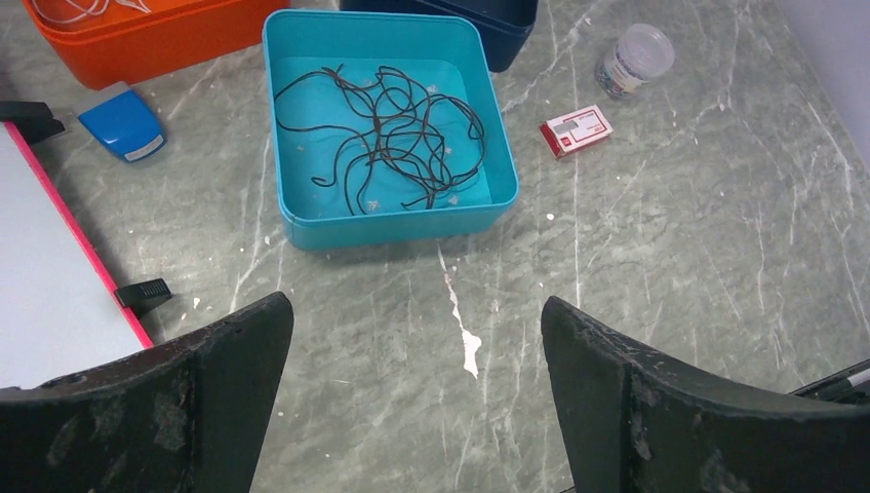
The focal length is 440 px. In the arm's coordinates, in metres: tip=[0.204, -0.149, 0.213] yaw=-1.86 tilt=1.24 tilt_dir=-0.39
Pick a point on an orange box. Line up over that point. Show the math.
Orange box: at (125, 45)
Spot straight below the gripper: (352, 359)
Error right in the image ≈ -0.186 m
Error up in the image ≈ 0.214 m
Image right, in the arm's axes = (cos(yaw), sin(yaw)) = (cos(-1.86), sin(-1.86)) = (-0.285, -0.958)
Image up, in the arm's axes = (-sin(yaw), cos(yaw)) = (0.958, -0.285)
Move = error right × image right + error up × image up = -0.186 × (-0.285, -0.958) + 0.214 × (0.958, -0.285) = (0.258, 0.117) m
New position = tip + move = (0.204, -0.149) + (0.258, 0.117) = (0.462, -0.032) m
Distance to move = √(0.258² + 0.117²) = 0.283 m
Lined up before the move (within 0.02 m)? 0.283 ≥ 0.02, so no
